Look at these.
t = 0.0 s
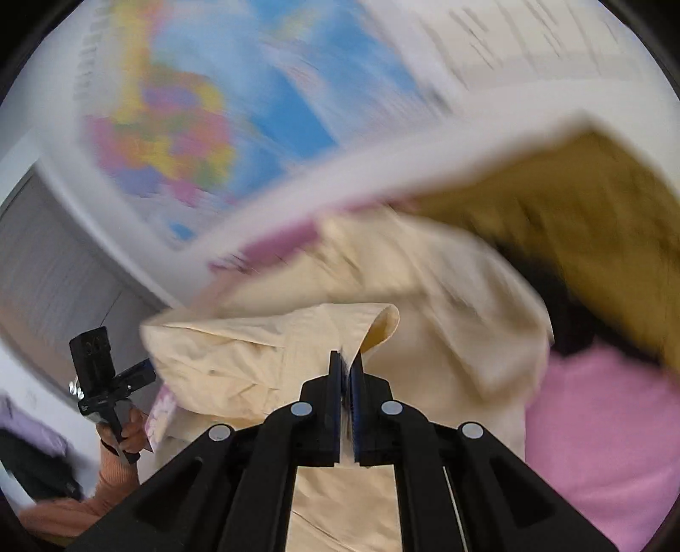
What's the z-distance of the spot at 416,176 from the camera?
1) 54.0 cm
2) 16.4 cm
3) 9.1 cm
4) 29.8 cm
4
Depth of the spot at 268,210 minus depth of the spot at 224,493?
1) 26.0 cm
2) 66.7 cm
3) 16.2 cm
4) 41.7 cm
4
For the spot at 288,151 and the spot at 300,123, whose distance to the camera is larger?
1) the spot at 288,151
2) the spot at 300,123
1
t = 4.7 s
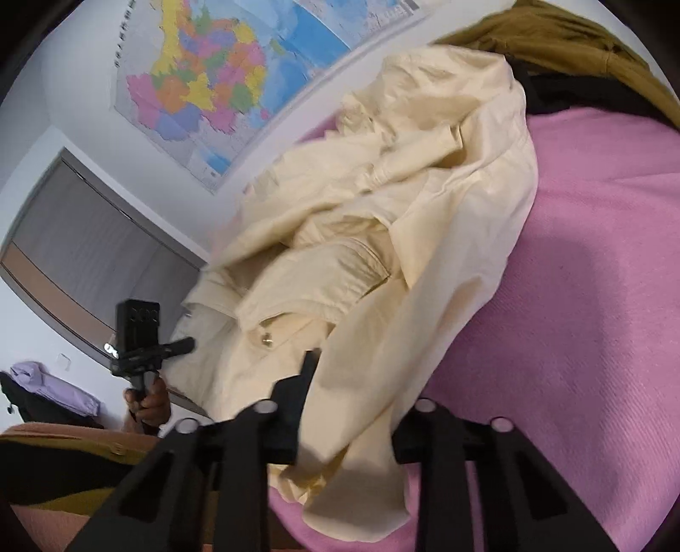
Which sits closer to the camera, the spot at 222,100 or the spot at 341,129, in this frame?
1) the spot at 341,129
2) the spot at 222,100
1
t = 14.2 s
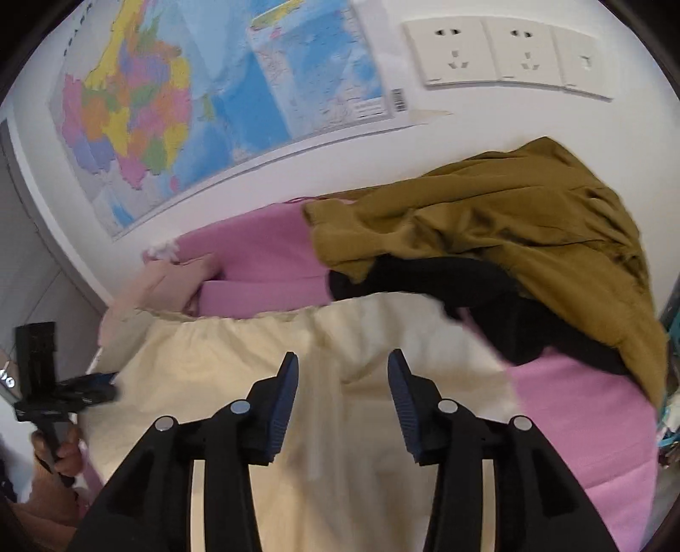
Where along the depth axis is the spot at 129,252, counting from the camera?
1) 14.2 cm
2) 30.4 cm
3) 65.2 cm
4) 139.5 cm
3
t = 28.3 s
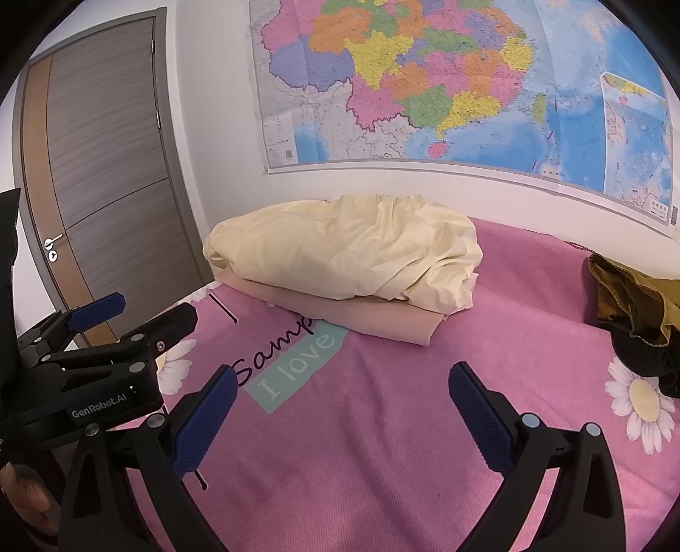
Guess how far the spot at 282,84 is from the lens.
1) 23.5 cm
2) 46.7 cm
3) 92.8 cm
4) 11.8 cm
2
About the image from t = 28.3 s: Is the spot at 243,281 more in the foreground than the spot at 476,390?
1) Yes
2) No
2
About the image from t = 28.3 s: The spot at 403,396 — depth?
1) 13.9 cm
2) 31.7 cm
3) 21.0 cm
3
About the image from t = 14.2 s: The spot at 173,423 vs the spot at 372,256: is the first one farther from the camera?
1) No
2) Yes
1
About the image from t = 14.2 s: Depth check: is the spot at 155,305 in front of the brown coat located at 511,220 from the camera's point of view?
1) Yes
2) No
2
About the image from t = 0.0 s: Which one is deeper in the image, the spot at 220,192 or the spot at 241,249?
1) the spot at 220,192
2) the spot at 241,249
2
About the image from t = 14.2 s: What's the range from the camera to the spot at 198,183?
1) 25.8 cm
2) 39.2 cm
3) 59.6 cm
2
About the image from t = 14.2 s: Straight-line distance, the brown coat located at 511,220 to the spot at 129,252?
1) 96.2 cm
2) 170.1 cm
1
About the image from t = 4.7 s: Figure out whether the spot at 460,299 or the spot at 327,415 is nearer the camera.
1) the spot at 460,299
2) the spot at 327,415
2
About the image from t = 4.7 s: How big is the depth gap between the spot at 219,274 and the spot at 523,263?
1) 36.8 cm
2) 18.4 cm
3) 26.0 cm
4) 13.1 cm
2
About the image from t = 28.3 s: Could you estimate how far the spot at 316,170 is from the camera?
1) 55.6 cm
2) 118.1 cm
1
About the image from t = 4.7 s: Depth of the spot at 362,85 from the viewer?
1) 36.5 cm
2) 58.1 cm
1
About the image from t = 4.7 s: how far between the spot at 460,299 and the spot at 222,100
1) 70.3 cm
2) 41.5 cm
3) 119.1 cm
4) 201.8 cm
1
